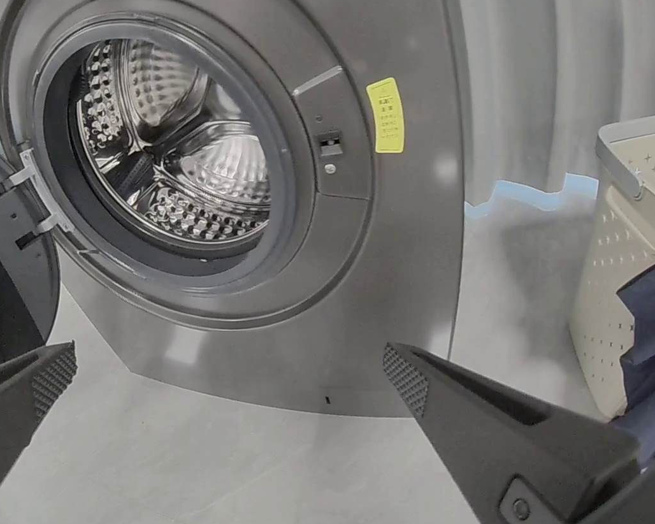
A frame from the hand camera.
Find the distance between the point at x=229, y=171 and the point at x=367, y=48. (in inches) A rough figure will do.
18 inches
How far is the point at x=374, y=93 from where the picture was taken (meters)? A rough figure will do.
0.22 meters
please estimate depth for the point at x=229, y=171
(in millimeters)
609 millimeters
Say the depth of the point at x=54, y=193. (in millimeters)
328 millimeters
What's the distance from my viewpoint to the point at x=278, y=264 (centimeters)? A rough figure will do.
35 centimeters
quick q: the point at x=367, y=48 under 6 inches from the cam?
No
